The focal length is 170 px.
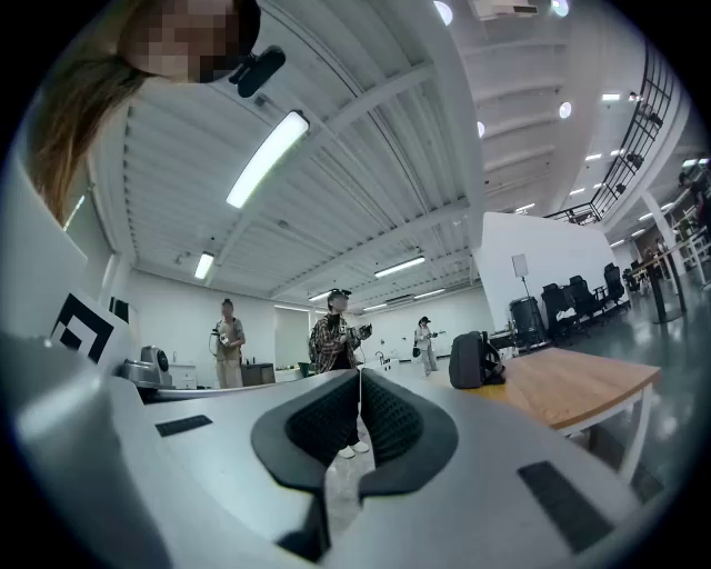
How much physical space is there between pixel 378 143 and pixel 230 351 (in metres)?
3.560

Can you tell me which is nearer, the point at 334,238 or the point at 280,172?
the point at 280,172

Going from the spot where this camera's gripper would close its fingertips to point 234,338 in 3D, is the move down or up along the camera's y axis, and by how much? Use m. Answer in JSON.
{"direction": "down", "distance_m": 0.807}

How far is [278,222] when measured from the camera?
7.906ft

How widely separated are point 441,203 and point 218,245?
400.8 centimetres

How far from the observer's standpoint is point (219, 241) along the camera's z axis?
8.090 feet

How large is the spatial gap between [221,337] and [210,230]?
1.762m

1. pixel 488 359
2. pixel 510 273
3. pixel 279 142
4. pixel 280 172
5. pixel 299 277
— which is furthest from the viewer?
pixel 299 277

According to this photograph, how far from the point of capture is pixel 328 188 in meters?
1.991

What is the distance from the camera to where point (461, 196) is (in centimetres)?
223.9

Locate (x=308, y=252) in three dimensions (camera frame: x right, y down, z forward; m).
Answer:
(-1.048, -0.676, 3.304)

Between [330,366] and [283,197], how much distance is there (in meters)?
2.136

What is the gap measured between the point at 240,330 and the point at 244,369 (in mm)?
2095

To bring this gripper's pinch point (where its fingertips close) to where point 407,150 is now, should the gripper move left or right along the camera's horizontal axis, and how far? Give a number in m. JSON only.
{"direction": "right", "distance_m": 0.558}

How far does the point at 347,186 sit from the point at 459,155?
143.3 cm

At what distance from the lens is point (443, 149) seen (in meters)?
1.564

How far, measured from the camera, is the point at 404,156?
165.5 centimetres

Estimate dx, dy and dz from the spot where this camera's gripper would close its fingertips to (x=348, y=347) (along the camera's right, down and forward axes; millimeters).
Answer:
(-97, 510, 1376)

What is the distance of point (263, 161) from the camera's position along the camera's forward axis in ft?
3.796

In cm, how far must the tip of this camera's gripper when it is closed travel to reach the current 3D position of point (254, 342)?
534.7

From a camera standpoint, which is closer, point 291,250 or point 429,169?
point 429,169

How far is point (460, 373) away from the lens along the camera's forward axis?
0.737 m

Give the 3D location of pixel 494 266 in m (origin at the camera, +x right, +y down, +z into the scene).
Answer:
(2.888, -0.423, 3.001)

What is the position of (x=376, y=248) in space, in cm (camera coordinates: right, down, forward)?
(30.8, -70.4, 308.5)

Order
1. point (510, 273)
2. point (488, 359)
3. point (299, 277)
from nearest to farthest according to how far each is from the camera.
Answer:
point (488, 359)
point (510, 273)
point (299, 277)

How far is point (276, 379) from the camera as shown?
4.158m

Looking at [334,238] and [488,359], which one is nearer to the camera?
[488,359]
